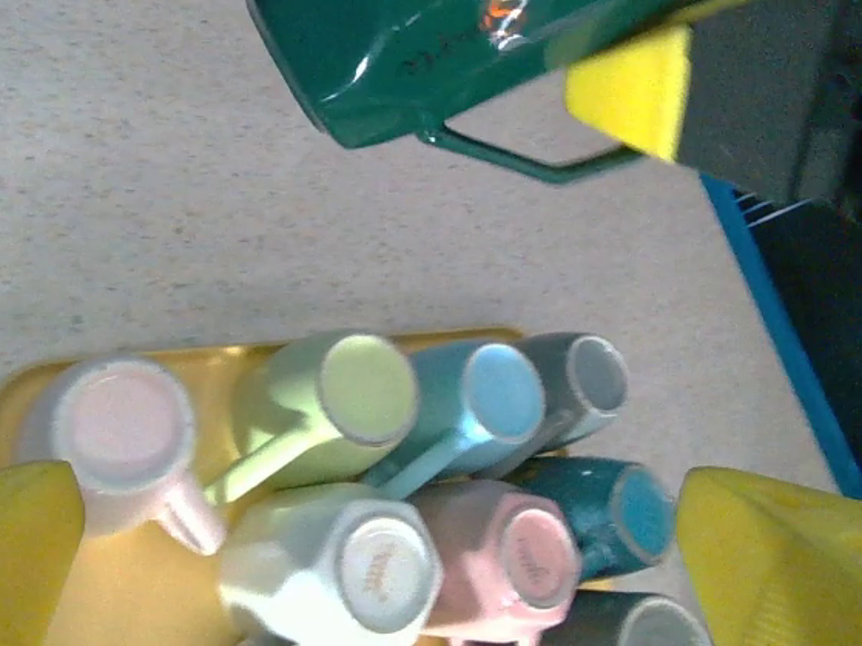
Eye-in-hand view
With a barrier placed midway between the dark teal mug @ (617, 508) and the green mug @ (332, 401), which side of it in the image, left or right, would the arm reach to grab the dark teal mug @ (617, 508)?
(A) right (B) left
A
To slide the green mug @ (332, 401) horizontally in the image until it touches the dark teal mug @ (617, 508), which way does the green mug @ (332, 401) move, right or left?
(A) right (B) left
A
